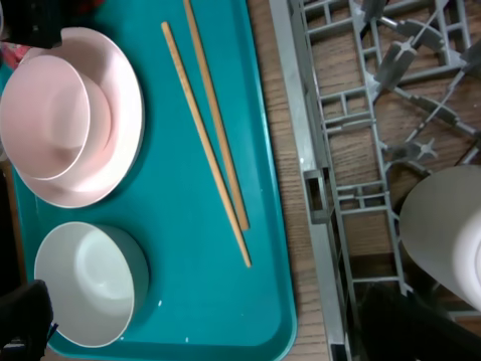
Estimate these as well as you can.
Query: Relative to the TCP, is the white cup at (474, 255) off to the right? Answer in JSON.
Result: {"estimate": true}
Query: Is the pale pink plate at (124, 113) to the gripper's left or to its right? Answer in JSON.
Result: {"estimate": "left"}
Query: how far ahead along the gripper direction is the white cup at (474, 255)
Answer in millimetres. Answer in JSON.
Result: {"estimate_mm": 32}
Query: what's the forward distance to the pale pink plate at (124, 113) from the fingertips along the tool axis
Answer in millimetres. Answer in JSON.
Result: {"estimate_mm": 243}
